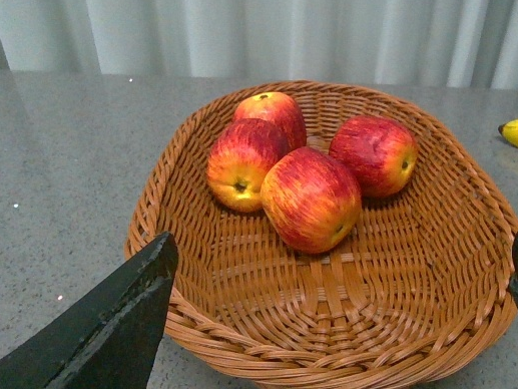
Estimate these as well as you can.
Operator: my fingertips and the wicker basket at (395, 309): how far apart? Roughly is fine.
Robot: My estimate: 17 centimeters.
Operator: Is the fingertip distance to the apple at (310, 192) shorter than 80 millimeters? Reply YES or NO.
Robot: NO
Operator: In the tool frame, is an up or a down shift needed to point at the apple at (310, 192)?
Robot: Move down.
